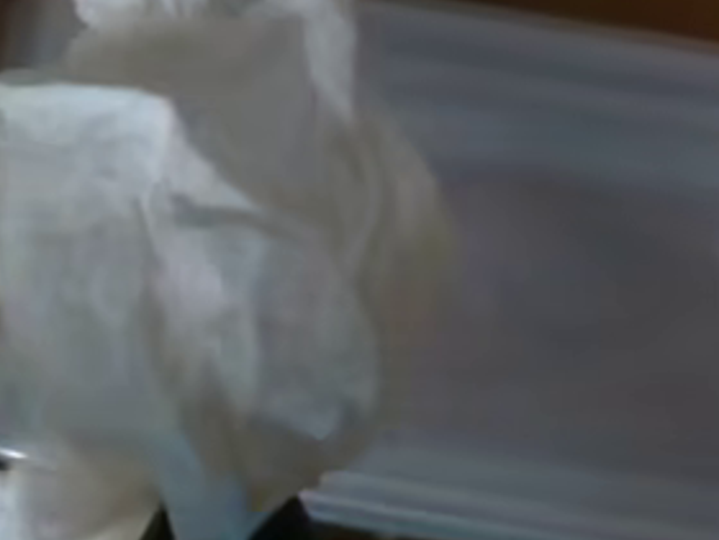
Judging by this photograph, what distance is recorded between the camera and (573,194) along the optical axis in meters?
0.332

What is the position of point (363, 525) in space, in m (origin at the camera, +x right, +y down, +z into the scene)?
(0.000, 0.091, 0.308)

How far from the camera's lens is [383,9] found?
0.327m

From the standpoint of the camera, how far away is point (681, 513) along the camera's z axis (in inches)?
12.98

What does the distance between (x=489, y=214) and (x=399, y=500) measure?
11.0 centimetres

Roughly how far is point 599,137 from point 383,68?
8.6 centimetres

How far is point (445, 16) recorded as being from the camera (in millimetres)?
331

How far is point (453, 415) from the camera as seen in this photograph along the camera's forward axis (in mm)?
317

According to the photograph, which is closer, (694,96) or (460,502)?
(460,502)

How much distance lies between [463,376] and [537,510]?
0.054 meters

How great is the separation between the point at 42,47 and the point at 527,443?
0.233 metres

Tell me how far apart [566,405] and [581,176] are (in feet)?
0.281

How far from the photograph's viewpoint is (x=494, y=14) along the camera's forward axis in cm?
33.5

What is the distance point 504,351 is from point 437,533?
7.0 cm

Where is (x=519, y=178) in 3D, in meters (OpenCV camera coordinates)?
(0.059, -0.035, 0.328)

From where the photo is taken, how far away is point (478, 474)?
1.040ft

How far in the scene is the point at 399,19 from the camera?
1.072 feet

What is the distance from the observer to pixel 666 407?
33.1cm

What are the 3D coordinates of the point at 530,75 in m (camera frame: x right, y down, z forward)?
(0.064, -0.075, 0.333)
